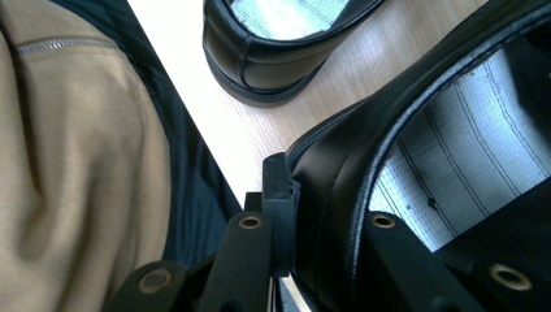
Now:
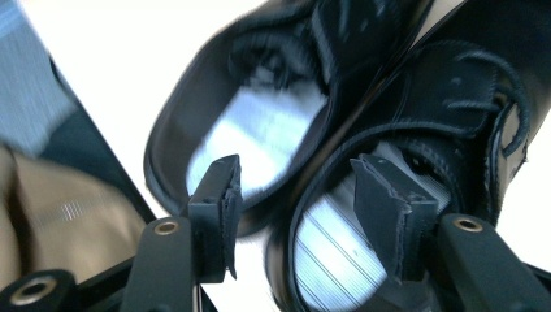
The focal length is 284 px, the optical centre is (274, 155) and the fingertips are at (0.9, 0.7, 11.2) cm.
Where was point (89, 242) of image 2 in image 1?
[86, 81]
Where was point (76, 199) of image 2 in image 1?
[69, 38]
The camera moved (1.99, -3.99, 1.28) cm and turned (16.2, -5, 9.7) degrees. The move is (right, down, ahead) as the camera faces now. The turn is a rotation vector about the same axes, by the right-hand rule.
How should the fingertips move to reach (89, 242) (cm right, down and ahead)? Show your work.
Same point in image 1: (86, 81)
Lens distortion: small
Without the rotation = (86, 81) rotated by (-16.2, 5, -9.7) degrees = (120, 192)
Parallax in y = 192 - 242 = -50 px
Pixels from centre = 192 - 155 = 37 px
Depth = (focal length · move down - pixels from centre · move ahead) / parallax = (284 · (-3.99) - 37 · 1.28) / (-50) = (-1133.16 - 47.36) / (-50) = -1180.52 / (-50) = 23.6 cm
Right of the camera ≈ -15.7 cm
Down from the camera ≈ 7.3 cm
Offset = (right, down, depth) - fingertips = (-15.7, 7.3, 23.6) - (0.9, 0.7, 11.2) = (-16.6, 6.6, 12.4) cm
Between the fingers? no
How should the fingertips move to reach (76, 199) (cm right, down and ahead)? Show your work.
Same point in image 1: (69, 38)
Lens distortion: small
Without the rotation = (69, 38) rotated by (-16.2, 5, -9.7) degrees = (106, 157)
Parallax in y = 157 - 199 = -42 px
Pixels from centre = 157 - 155 = 2 px
Depth = (focal length · move down - pixels from centre · move ahead) / parallax = (284 · (-3.99) - 2 · 1.28) / (-42) = (-1133.16 - 2.56) / (-42) = -1135.72 / (-42) = 27.0 cm
Right of the camera ≈ -19.2 cm
Down from the camera ≈ 4.2 cm
Offset = (right, down, depth) - fingertips = (-19.2, 4.2, 27.0) - (0.9, 0.7, 11.2) = (-20.1, 3.5, 15.8) cm
Between the fingers? no
